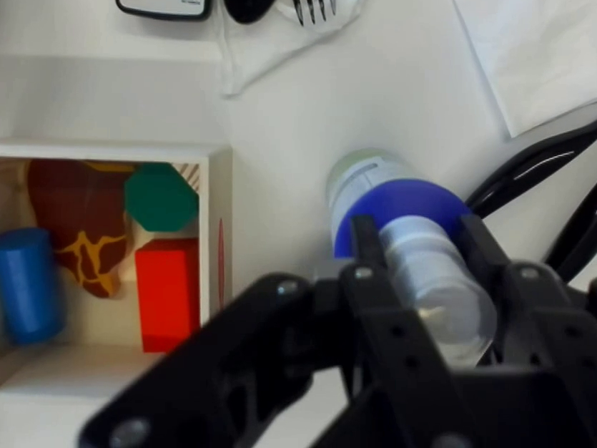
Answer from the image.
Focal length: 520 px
Q: In an upside-down mirrored copy of this picture, flipped only top to bottom, which half holds the blue cylinder seen at (20, 246): right or left?
A: left
Q: Which image half, right or left, should the arm drop a lid in so it is on the other side from the blue cylinder seen at (20, 246)?
A: right
Q: If this photo were printed on thin paper and viewed from the printed side, on which side would the red block seen at (166, 259) be: right or left?
A: left
